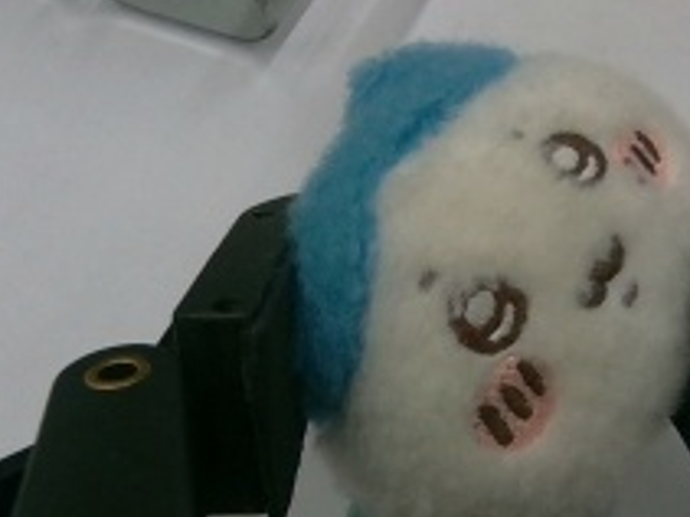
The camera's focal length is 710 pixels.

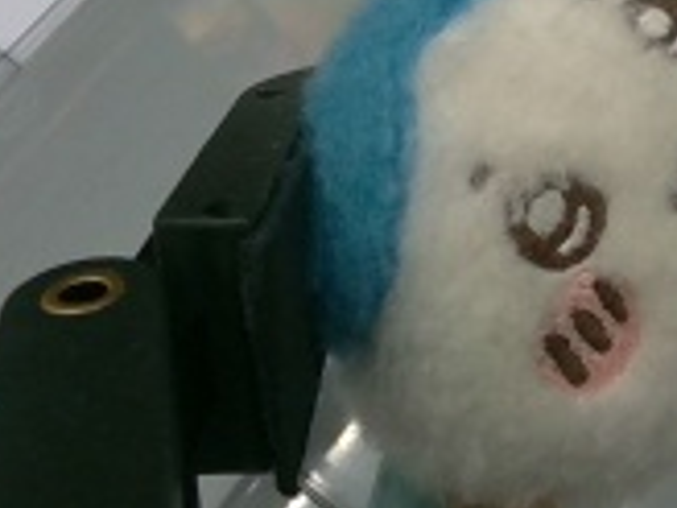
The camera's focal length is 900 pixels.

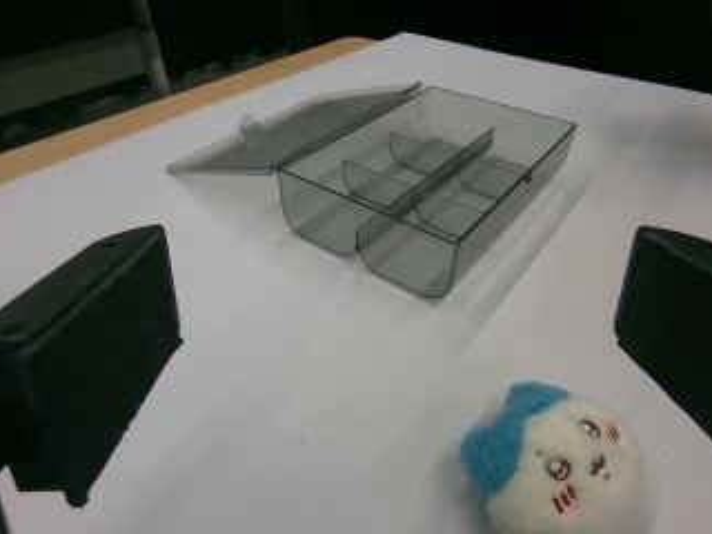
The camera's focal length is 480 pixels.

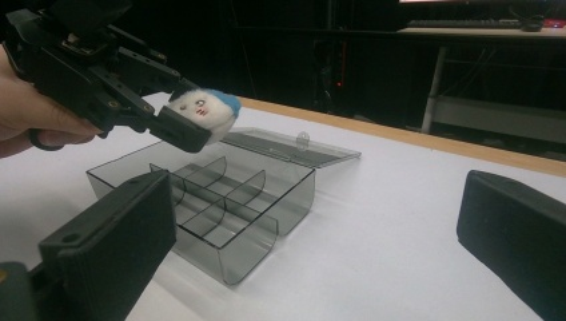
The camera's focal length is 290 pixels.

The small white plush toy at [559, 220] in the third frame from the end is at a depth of 6.9 centimetres.
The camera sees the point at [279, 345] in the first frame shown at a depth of 8.3 centimetres.
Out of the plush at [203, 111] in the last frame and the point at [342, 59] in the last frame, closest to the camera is the plush at [203, 111] in the last frame.
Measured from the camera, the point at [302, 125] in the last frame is 49.3 centimetres away.
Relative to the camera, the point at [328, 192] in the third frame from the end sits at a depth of 8.1 centimetres.
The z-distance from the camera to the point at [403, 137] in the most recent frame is 47.9 centimetres.
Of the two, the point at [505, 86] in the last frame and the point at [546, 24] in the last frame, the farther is the point at [505, 86] in the last frame.
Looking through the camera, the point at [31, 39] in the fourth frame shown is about 17.2 centimetres away.
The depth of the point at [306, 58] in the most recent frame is 178.6 centimetres.
